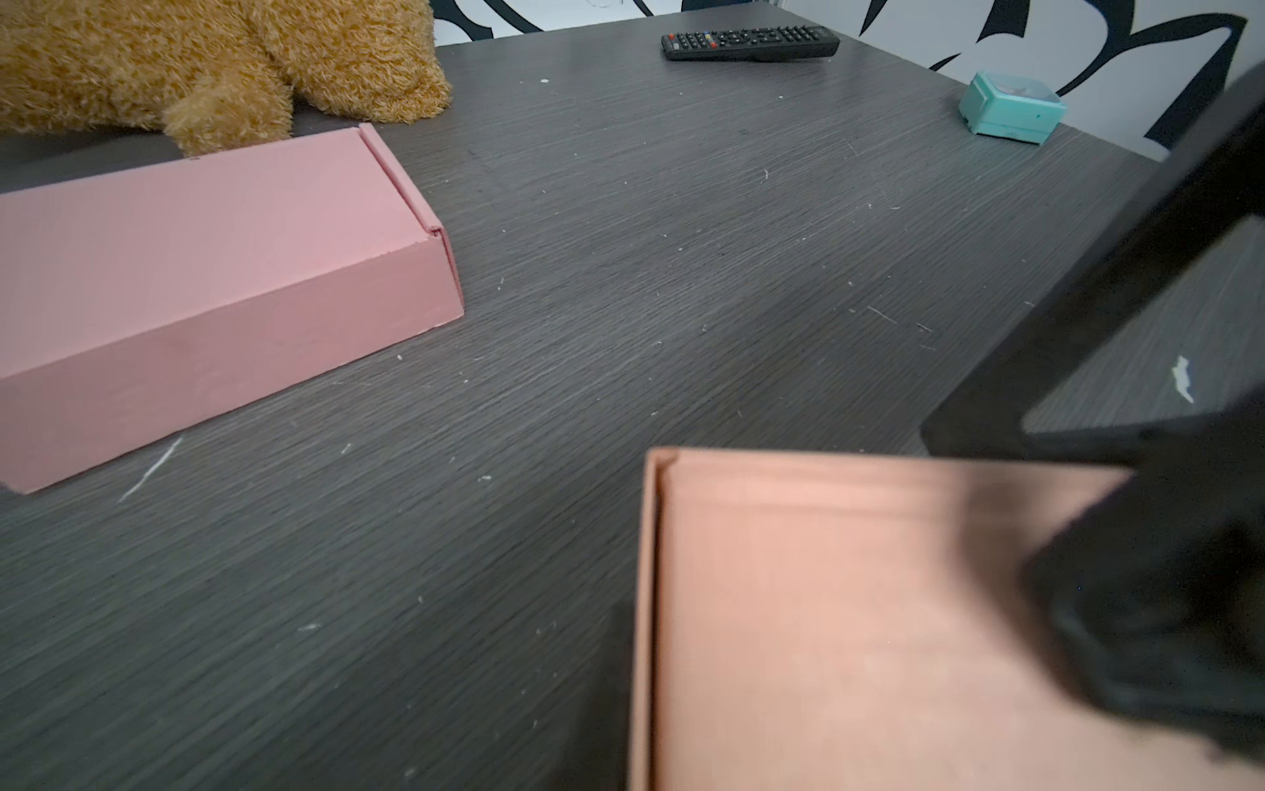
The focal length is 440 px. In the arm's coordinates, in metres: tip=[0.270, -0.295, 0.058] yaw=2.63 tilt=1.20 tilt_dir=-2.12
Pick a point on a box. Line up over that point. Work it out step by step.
Box: pixel (199, 281)
Spot straight below the gripper: (631, 679)
Error right in the picture ≈ -0.152 m
Error up in the picture ≈ 0.101 m
Picture right, in the arm's axes = (cos(yaw), sin(yaw)) = (cos(2.63), sin(2.63)) = (-0.872, 0.490)
Picture up, in the arm's axes = (-sin(yaw), cos(yaw)) = (-0.490, -0.872)
Move = error right × picture right + error up × picture up = -0.152 × (-0.872, 0.490) + 0.101 × (-0.490, -0.872) = (0.083, -0.163) m
Goal = tip + move = (0.270, -0.295) + (0.083, -0.163) = (0.353, -0.458) m
Distance to move = √(0.083² + (-0.163)²) = 0.183 m
Lined up already (within 0.02 m)? 0.183 ≥ 0.02, so no
